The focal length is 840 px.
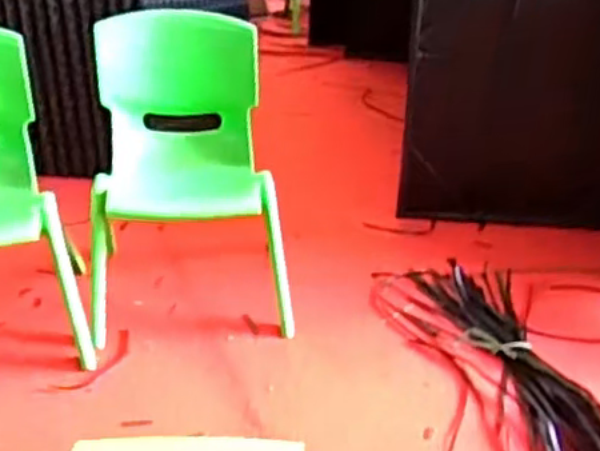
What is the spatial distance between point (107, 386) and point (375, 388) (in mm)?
457

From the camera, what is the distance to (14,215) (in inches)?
58.20

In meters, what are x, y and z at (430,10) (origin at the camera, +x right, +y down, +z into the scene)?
(0.271, -0.441, 1.769)

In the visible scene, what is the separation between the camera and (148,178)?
1.559m

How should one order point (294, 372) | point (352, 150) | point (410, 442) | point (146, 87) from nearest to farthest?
point (410, 442) → point (294, 372) → point (146, 87) → point (352, 150)

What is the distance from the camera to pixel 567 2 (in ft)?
5.875

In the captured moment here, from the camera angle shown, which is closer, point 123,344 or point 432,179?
point 123,344

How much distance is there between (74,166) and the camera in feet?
7.101

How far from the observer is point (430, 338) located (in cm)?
157.5

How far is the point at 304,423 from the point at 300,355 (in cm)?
19.3

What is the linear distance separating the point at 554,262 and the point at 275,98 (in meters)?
1.133

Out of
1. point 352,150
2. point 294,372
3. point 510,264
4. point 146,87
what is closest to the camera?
point 294,372

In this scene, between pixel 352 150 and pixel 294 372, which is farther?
pixel 352 150

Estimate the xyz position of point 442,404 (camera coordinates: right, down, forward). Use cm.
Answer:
(24.3, 30.7, 140.6)

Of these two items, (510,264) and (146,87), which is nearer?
(146,87)

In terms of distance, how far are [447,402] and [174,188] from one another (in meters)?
0.612

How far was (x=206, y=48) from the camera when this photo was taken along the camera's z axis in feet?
5.302

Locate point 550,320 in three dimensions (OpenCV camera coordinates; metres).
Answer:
(0.519, 0.197, 1.701)

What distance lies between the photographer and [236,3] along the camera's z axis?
2.117 metres

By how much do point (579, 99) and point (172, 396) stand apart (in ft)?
3.640

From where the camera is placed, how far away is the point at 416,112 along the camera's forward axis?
1864mm

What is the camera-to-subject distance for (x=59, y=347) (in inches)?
63.40

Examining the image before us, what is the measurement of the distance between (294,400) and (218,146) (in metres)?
0.513
